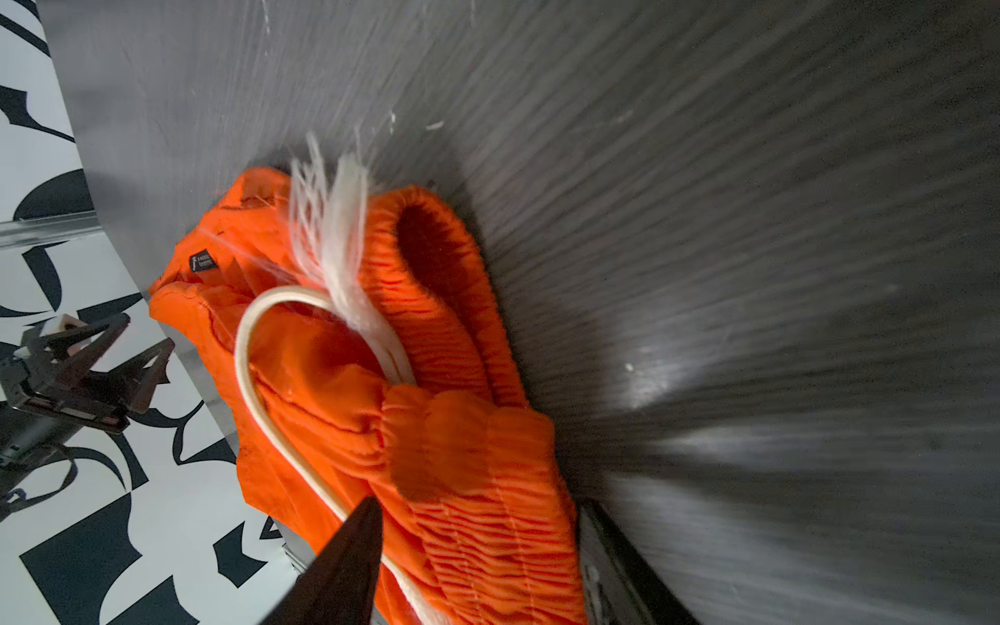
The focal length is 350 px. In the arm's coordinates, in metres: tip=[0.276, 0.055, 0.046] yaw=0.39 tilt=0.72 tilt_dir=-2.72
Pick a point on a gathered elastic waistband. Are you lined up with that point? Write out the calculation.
Gathered elastic waistband: at (487, 460)
Going straight down, the gripper lands at: (474, 516)
Error right in the image ≈ 0.001 m
Error up in the image ≈ 0.019 m
Image right, in the arm's axes = (cos(yaw), sin(yaw)) = (cos(0.39), sin(0.39)) = (0.925, 0.380)
Image up, in the arm's axes = (-sin(yaw), cos(yaw)) = (-0.380, 0.925)
Move = error right × image right + error up × image up = 0.001 × (0.925, 0.380) + 0.019 × (-0.380, 0.925) = (-0.006, 0.018) m
New position = tip + move = (0.276, 0.055) + (-0.006, 0.018) = (0.270, 0.073) m
Length of the move = √((-0.006)² + 0.018²) = 0.019 m
Lined up (within 0.02 m)? 0.019 < 0.02, so yes
